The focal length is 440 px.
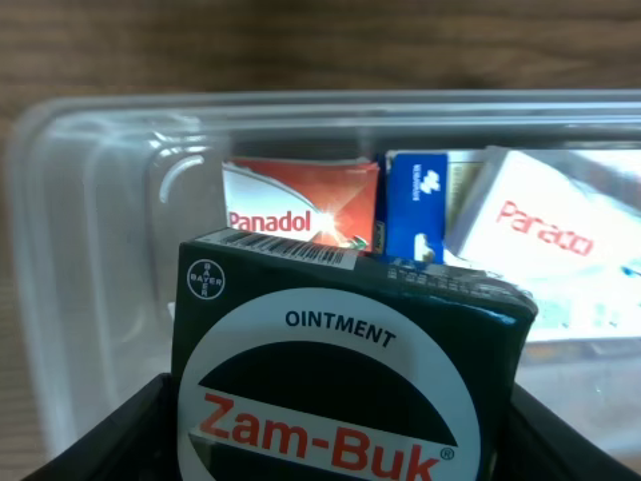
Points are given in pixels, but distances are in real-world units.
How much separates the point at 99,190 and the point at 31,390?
11.9cm

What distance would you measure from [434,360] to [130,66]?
20.9 cm

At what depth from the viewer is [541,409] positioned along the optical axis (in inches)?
2.91

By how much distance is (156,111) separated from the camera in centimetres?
21.6

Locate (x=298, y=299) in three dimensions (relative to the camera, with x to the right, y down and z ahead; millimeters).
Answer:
(-4, 10, 73)

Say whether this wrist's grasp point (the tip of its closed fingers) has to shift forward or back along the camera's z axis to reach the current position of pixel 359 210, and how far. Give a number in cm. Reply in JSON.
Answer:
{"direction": "forward", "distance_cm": 10.3}

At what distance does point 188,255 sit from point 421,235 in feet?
0.510

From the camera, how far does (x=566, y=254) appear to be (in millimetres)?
190

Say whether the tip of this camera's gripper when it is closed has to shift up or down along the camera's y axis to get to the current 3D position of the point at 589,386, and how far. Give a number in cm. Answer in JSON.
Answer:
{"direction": "down", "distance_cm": 5.7}

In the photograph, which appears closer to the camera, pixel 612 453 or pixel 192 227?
pixel 192 227

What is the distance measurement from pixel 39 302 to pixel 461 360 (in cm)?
23.3

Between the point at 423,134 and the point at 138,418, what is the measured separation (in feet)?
0.657

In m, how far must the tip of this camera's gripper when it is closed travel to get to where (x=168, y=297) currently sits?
0.160

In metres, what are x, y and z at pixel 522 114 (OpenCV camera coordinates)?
(0.110, -0.069, 0.236)

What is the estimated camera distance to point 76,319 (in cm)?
23.1

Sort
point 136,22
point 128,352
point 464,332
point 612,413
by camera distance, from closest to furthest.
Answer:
point 464,332
point 136,22
point 128,352
point 612,413

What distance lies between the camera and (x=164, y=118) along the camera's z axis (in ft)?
0.713

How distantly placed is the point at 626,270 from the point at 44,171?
28.3 centimetres

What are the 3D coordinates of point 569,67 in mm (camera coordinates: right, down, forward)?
(135, -94, 235)

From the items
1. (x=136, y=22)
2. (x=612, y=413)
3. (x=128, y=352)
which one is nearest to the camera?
(x=136, y=22)

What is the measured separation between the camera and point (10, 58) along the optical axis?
0.205 m

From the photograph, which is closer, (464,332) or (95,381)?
(464,332)

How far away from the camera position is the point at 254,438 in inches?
3.01

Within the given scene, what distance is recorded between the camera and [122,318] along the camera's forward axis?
233 mm

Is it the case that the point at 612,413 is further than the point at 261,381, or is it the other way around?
the point at 612,413

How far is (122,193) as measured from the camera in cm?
22.2

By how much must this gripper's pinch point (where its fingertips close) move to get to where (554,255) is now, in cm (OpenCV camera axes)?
(10.5, -2.7, 9.5)
